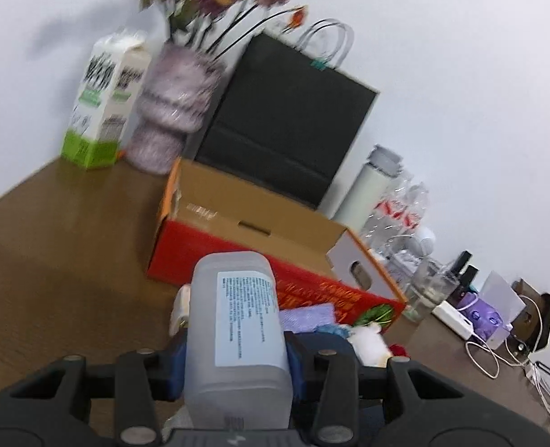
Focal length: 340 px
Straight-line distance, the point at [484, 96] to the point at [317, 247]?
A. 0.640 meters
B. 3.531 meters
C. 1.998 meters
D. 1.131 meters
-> A.
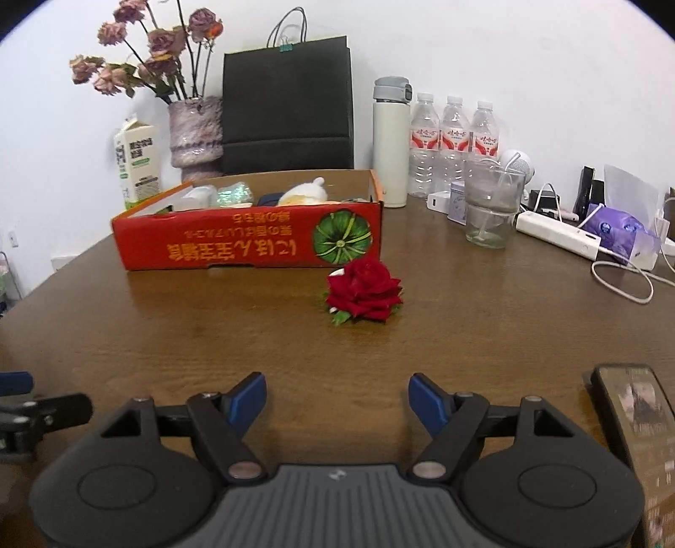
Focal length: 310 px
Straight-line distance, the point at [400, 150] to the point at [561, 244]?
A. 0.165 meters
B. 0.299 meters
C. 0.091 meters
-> B.
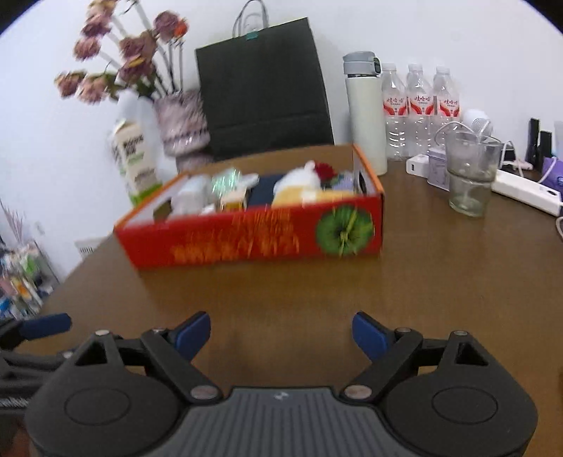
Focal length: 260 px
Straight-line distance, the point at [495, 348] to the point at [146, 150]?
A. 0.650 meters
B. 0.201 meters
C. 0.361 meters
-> A.
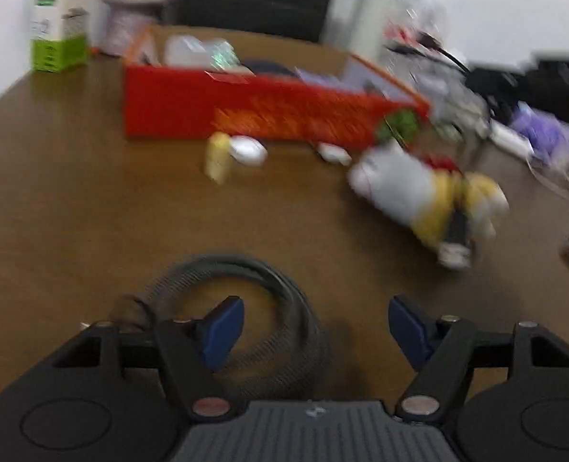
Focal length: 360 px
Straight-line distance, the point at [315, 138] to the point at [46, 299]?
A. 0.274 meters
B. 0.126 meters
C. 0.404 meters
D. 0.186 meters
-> A.
